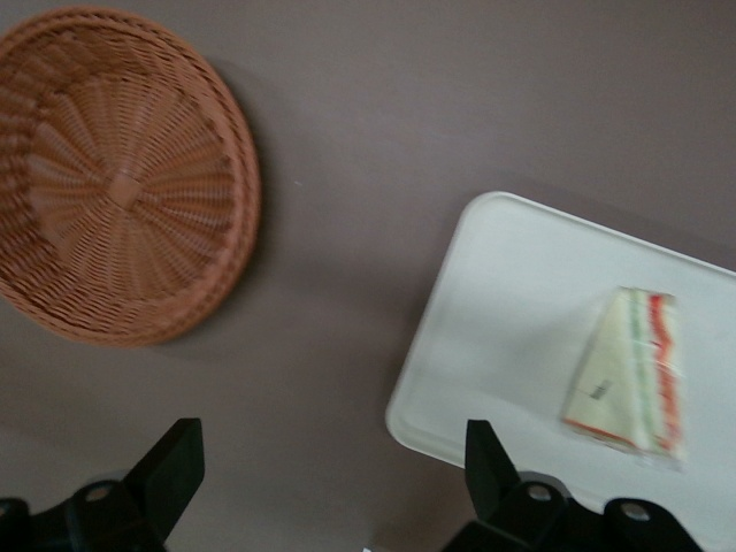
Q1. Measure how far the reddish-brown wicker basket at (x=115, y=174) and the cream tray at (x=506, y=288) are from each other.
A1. 39.1 cm

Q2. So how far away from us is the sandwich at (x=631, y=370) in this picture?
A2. 41.4 cm

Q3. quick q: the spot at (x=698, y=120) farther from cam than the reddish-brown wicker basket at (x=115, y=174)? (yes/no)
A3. no

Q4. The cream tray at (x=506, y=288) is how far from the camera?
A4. 41.4 cm

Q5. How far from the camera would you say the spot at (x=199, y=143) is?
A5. 41.5 cm

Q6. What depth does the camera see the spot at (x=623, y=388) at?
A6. 41.8 cm

